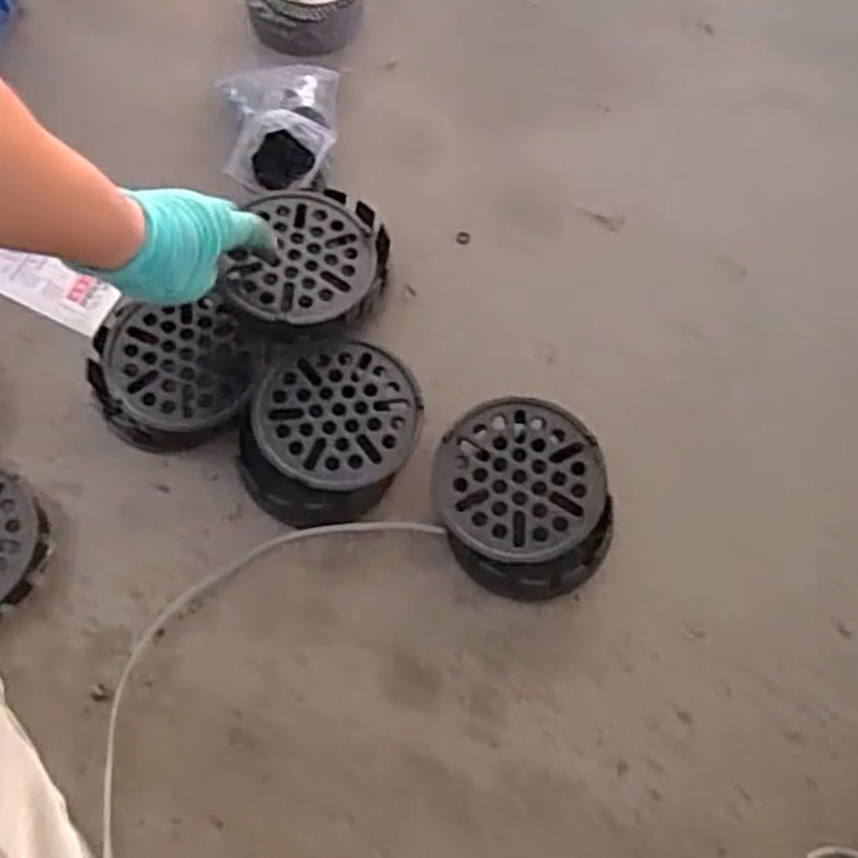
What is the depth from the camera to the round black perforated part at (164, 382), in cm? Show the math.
Edges: (85, 368), (264, 368)
Actual span parallel to the image plane ≈ 15.2 cm
Span in the image = 264 − 85 = 179 px
Focal length ≈ 880 px
Depth = focal length × actual span / span in the image = 880 × 15.2 / 179 = 74.7 cm
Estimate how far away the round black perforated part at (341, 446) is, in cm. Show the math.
Edges: (331, 341), (331, 524)
Actual span parallel to the image plane ≈ 15.1 cm
Span in the image = 524 − 341 = 183 px
Depth = focal length × actual span / span in the image = 880 × 15.1 / 183 = 72.6 cm
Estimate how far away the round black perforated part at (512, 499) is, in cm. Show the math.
Edges: (524, 397), (524, 602)
Actual span parallel to the image plane ≈ 16.5 cm
Span in the image = 602 − 397 = 205 px
Depth = focal length × actual span / span in the image = 880 × 16.5 / 205 = 70.8 cm
